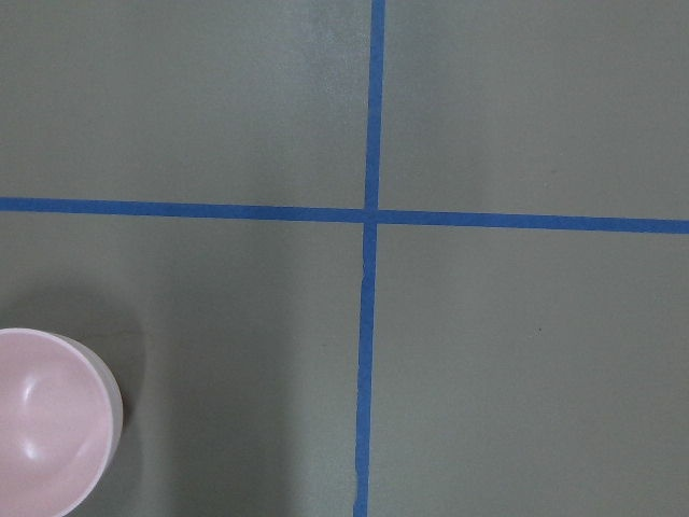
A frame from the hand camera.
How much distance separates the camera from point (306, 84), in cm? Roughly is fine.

That's 37 cm.

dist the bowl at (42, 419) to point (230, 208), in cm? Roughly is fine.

They're about 20 cm apart.

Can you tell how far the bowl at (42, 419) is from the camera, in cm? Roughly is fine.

34 cm.

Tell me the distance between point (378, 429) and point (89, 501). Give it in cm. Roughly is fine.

Roughly 21 cm in a straight line.

